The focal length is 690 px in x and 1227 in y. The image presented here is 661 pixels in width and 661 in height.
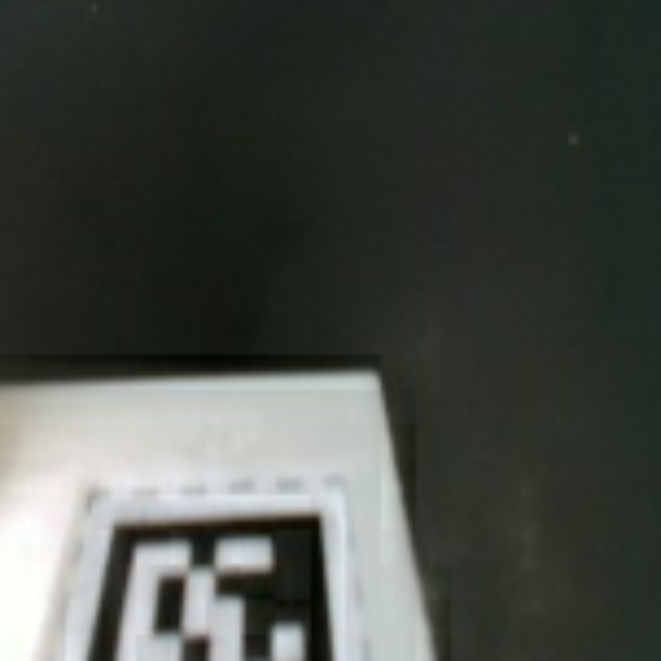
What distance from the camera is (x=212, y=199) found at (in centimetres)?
12.4

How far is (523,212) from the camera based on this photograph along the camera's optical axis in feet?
0.42

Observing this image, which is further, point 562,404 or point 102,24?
point 562,404

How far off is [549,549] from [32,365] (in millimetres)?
105

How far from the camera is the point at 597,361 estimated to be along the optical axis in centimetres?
13.7

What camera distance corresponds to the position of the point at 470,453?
0.14 m

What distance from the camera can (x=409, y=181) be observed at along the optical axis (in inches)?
4.94

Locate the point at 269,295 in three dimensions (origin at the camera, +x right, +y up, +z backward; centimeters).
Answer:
(-1.1, 0.4, -12.9)

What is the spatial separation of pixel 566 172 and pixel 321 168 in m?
0.04

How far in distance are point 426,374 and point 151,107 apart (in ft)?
0.19

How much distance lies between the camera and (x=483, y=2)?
119 mm

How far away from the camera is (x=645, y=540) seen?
0.15 metres

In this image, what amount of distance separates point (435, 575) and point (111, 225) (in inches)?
3.00

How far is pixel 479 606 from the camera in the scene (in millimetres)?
148

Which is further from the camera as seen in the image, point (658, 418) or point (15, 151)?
point (658, 418)

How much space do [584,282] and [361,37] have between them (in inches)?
1.96

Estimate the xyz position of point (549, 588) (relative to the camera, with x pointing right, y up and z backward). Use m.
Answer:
(0.046, -0.030, -0.148)

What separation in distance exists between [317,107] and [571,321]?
5.4 cm

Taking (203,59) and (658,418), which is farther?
(658,418)

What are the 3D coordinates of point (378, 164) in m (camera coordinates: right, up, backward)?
(0.009, 0.017, -0.124)

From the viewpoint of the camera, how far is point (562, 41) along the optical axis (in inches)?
4.80
